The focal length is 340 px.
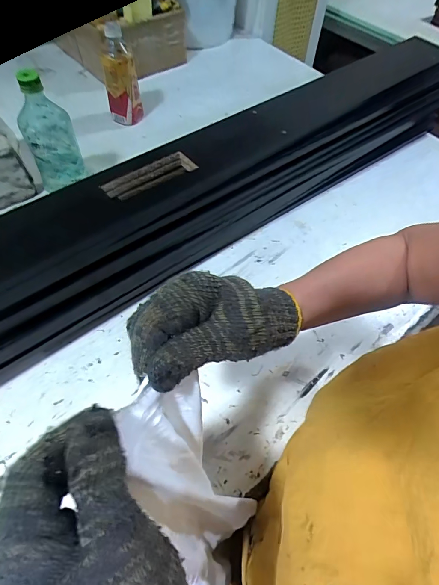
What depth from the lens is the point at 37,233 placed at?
0.411 metres

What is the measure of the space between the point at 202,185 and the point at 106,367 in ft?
0.933

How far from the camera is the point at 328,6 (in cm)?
120.9

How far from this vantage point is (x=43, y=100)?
0.508 metres

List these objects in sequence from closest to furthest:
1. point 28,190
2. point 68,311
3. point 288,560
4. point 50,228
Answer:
point 288,560, point 50,228, point 68,311, point 28,190

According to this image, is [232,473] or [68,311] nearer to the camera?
[232,473]

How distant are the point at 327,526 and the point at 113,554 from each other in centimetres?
12.6

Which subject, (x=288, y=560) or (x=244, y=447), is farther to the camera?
(x=244, y=447)

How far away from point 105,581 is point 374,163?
0.829 meters

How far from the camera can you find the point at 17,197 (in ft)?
2.013

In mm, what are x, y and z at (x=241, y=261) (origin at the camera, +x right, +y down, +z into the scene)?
(39, -55, 595)

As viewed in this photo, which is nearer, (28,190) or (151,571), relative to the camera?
(151,571)

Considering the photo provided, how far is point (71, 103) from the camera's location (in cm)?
88.3

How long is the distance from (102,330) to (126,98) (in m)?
0.520

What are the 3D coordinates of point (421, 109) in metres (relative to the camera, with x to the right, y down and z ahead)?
(0.429, -0.388, 0.725)

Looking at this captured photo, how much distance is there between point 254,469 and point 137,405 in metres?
0.277

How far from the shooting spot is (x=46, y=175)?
600mm

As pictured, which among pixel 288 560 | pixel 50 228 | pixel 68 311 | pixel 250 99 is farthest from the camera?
pixel 250 99

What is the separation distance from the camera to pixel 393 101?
0.641 m

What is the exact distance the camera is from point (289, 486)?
26.0 cm

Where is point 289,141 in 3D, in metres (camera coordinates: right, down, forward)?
(0.111, -0.238, 0.539)

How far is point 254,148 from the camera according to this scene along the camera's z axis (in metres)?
0.510

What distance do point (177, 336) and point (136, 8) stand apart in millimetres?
860
